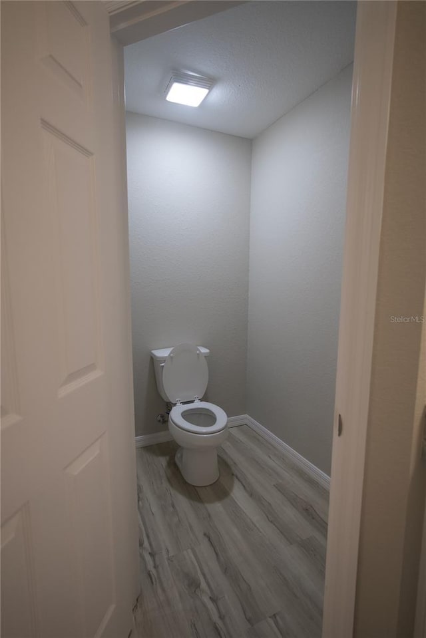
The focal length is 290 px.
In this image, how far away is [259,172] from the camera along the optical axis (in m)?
2.35

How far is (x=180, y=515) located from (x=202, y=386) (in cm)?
88

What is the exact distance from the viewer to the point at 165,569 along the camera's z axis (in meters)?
1.34

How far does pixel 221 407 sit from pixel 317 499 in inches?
41.6

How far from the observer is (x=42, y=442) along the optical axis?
65 cm

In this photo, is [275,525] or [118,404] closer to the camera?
[118,404]

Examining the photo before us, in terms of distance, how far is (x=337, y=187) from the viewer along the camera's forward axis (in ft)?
5.52

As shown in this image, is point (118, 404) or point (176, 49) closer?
point (118, 404)

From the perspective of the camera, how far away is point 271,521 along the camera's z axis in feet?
5.26

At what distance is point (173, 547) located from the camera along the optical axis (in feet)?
4.77

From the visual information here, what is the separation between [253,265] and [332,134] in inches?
42.0

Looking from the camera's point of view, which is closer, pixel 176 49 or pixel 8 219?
pixel 8 219

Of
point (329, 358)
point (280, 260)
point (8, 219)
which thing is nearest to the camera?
point (8, 219)

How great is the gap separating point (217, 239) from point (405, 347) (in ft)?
6.06

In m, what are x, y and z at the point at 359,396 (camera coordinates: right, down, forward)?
(0.40, 0.21, 0.80)

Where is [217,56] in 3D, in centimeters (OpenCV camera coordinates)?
(2, -131, 147)

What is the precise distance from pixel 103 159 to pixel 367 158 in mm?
717

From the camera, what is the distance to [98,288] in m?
0.85

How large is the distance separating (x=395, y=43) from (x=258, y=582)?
6.23 feet

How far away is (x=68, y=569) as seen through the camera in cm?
75

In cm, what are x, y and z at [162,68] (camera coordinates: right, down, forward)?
(-27, -133, 156)

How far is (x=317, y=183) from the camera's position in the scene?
1.81 metres

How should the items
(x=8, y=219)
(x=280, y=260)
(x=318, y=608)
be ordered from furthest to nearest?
(x=280, y=260) > (x=318, y=608) > (x=8, y=219)
